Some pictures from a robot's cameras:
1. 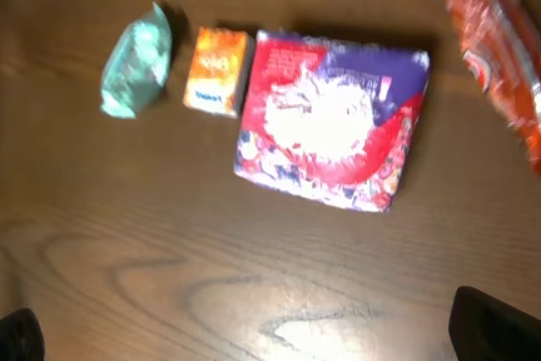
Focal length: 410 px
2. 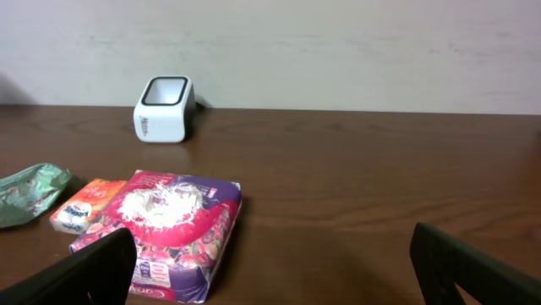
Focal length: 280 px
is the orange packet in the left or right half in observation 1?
right
